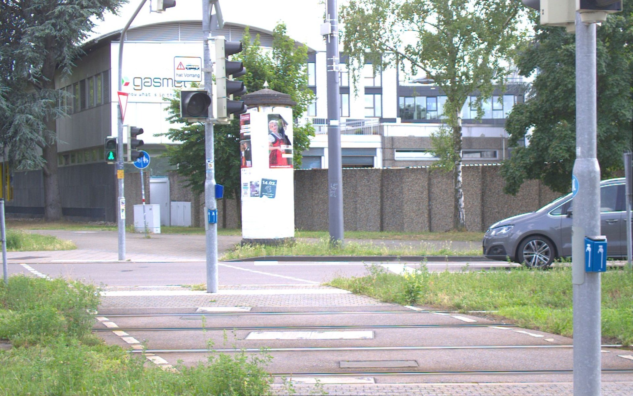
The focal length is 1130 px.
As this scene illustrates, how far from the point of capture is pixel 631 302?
14.0 m

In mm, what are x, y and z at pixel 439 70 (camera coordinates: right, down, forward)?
(3812, -3726, 34256)

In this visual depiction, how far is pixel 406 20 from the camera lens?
1460 inches

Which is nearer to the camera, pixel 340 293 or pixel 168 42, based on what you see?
pixel 340 293

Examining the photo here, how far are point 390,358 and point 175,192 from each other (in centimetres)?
4063

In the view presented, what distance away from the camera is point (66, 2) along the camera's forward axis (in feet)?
165

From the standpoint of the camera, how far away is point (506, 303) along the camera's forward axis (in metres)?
13.9

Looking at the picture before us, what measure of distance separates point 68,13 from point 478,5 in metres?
21.6

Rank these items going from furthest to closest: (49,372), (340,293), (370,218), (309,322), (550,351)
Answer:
(370,218) > (340,293) > (309,322) > (550,351) > (49,372)

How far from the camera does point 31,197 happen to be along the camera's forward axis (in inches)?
2959

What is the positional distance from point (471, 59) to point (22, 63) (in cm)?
2600

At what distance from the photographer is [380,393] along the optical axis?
8046 mm

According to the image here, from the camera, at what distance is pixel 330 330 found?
12.0m

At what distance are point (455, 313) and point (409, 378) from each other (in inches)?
181

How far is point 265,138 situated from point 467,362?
21.1 metres

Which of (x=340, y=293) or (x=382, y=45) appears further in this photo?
(x=382, y=45)

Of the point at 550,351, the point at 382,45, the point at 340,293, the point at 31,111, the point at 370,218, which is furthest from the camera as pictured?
the point at 31,111

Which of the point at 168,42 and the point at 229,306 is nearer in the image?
the point at 229,306

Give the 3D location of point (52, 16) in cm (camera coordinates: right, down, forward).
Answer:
(-1189, -797, 5126)

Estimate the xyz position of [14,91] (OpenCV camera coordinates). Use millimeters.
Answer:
(-13232, -4454, 49732)

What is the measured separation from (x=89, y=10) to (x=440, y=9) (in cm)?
2032

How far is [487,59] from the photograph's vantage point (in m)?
33.1

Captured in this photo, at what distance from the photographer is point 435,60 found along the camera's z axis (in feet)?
118
